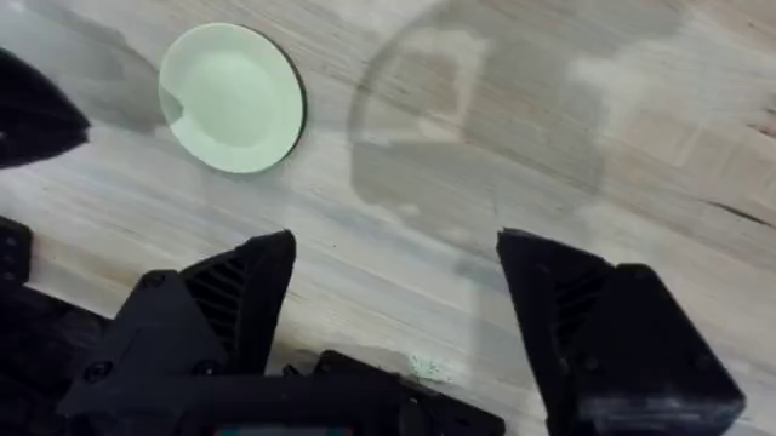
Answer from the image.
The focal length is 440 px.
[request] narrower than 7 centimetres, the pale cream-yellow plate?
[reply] no
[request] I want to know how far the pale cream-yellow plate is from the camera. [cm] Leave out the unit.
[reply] 34.4
